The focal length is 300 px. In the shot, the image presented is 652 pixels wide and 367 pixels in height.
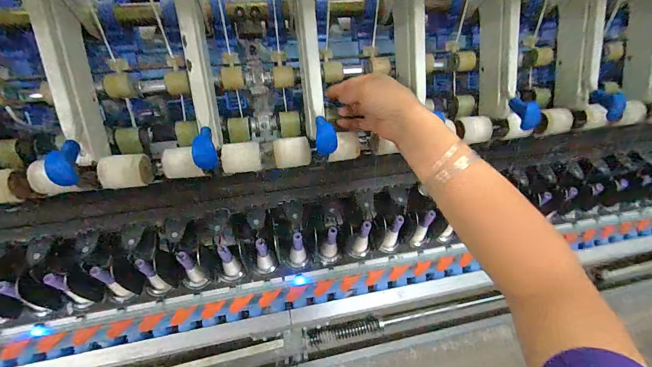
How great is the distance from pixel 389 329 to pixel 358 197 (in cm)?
88.6

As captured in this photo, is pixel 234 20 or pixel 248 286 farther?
pixel 248 286

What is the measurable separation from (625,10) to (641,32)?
44 millimetres

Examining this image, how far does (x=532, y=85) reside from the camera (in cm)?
50.7

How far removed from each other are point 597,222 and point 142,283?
3.541ft

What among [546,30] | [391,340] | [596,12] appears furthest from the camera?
[391,340]

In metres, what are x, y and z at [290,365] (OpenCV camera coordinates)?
(-0.138, 0.715, 1.195)

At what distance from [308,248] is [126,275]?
34.7 centimetres

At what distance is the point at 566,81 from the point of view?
1.594 ft

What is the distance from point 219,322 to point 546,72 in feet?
3.371

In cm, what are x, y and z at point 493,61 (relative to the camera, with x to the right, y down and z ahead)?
(24.4, -17.8, 44.2)

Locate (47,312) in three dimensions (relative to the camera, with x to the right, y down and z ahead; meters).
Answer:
(-0.546, 0.253, 0.598)

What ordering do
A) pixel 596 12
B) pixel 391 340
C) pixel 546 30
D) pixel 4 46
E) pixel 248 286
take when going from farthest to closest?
pixel 391 340 > pixel 248 286 > pixel 546 30 > pixel 596 12 > pixel 4 46

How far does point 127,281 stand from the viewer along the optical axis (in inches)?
22.62

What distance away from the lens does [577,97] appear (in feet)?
1.553

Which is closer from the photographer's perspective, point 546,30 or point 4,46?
point 4,46

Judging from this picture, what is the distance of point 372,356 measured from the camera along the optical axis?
49.24 inches

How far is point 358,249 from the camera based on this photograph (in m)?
0.677

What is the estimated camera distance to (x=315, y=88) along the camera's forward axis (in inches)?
15.09

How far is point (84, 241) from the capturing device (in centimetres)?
52.0

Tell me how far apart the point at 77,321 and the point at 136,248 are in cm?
22.7

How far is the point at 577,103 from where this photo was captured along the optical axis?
47.5cm

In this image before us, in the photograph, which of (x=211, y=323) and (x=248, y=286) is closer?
(x=248, y=286)
